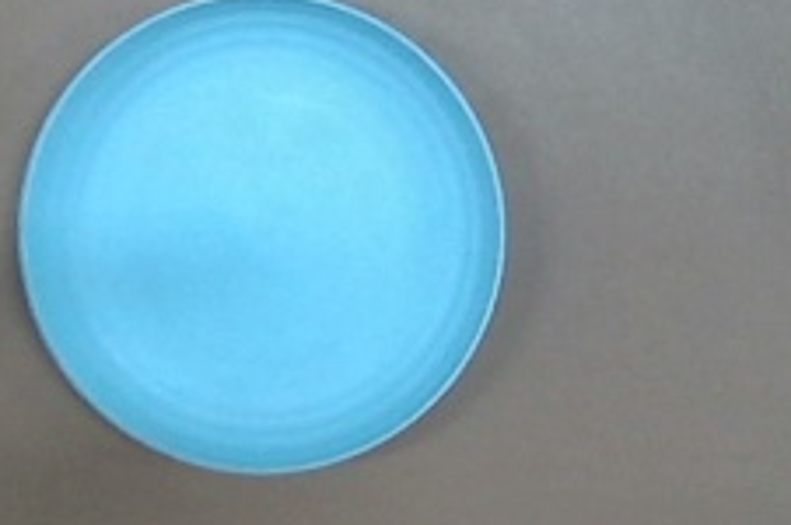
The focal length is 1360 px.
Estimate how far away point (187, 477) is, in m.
0.596
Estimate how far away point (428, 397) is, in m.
0.579
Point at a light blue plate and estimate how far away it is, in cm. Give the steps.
Location: (257, 197)
Edge pixels: (22, 232), (502, 232)
Span in pixels = 502 − 22 = 480 px
Actual span ≈ 20.3 cm
Distance from the camera = focal length × actual span / span in pixels = 1360 × 20.3 / 480 = 57.5 cm
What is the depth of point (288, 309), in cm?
58.1
